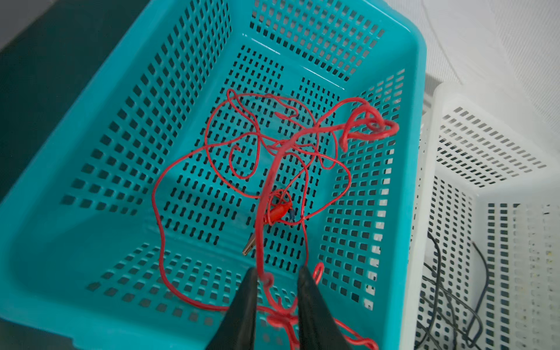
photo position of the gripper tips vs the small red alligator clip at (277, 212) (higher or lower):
Lower.
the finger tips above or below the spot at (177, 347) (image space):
Above.
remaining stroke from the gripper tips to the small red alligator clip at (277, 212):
4.9 in.
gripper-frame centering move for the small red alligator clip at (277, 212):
0.1 in to the right; 2.3 in down.
